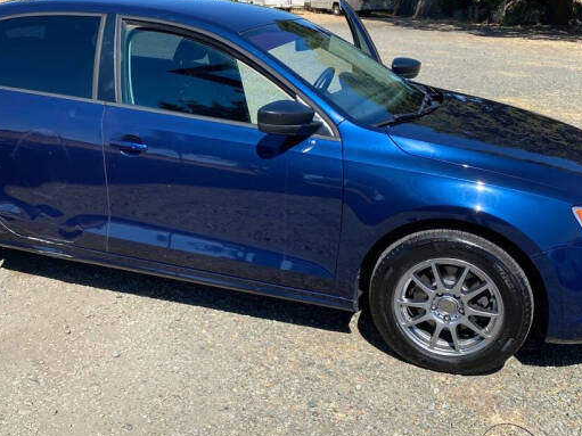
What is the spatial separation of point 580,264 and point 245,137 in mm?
1614

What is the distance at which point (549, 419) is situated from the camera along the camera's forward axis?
319 cm

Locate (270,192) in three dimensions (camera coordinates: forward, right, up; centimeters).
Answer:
(341, -10, 12)

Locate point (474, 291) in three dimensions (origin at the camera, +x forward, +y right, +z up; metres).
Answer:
(3.30, 0.84, -0.34)

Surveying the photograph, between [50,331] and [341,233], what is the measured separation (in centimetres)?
162

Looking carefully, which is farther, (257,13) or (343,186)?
(257,13)

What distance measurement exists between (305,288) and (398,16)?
36243mm

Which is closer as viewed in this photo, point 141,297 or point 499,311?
point 499,311

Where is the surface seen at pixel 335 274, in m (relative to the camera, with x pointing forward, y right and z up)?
(3.47, 0.21, -0.28)

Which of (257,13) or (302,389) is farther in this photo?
(257,13)

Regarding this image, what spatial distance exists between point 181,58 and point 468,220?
168cm

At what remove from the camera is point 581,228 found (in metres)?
3.15

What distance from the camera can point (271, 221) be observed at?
346 cm

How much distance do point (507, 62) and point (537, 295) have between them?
15212 millimetres

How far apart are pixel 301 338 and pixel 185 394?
0.77m

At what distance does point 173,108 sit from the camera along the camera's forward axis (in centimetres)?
357

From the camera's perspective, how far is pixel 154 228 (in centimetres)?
366

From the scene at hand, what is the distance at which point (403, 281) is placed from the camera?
3.36 metres

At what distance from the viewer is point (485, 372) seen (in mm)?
3491

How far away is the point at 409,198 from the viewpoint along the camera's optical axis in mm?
3229

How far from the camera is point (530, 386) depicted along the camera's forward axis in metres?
3.43
